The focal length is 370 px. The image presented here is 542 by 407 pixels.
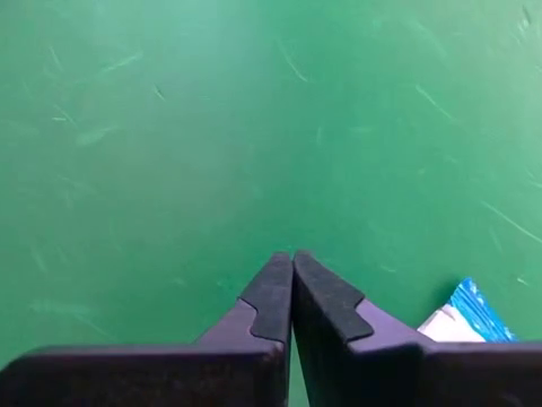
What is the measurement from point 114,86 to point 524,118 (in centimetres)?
15.1

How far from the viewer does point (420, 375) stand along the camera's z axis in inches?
1.48

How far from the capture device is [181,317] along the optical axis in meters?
0.124

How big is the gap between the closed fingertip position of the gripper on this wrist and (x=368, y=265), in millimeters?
34

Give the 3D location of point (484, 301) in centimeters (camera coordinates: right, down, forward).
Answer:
(7.6, 3.5, 13.2)

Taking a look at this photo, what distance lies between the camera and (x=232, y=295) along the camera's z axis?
0.126 meters

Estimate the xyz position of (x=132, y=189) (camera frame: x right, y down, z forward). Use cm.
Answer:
(-4.8, -0.5, 12.7)

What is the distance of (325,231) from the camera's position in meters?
0.130

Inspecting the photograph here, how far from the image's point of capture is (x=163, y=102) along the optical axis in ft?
0.427

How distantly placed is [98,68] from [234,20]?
5.2cm

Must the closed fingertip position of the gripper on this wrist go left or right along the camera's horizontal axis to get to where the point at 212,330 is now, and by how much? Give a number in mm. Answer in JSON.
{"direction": "left", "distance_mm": 17}

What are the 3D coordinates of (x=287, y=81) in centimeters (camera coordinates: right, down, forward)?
(0.6, -4.4, 13.4)

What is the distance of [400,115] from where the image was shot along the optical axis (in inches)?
5.35

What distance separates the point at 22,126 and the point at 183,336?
0.093 m

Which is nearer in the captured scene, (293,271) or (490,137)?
(293,271)

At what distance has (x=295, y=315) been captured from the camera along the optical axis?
9.0 centimetres

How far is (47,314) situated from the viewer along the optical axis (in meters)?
0.121

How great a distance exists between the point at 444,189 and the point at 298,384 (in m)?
0.086

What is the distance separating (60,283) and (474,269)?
0.145m

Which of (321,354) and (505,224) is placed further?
(505,224)

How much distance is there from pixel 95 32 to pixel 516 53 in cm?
15.7

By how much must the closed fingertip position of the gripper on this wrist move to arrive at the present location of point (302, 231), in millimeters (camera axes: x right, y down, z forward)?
(4, -9, 20)

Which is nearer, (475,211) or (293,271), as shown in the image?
(293,271)

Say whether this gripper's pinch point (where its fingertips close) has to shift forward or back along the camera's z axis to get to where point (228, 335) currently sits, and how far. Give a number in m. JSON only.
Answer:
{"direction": "back", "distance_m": 0.050}

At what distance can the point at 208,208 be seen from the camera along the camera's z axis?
12.8 centimetres
